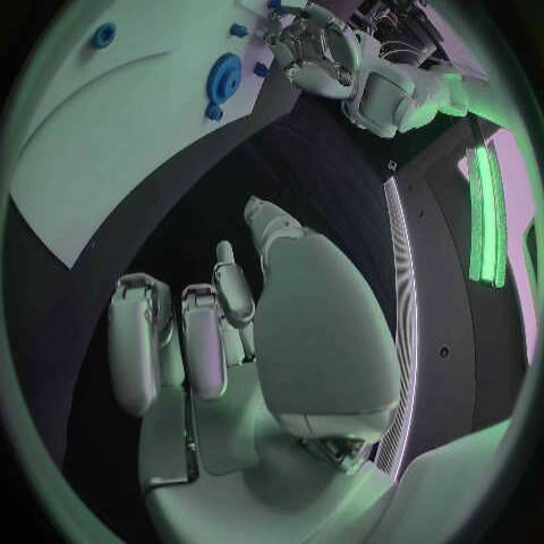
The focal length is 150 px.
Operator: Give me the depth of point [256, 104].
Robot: Approx. 29 centimeters.
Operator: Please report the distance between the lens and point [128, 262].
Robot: Approx. 20 centimeters.
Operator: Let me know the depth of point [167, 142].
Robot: Approx. 14 centimeters.
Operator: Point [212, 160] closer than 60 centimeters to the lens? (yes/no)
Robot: Yes.
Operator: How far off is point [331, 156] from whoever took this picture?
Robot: Approx. 135 centimeters.
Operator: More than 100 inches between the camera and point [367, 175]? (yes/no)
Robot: No.
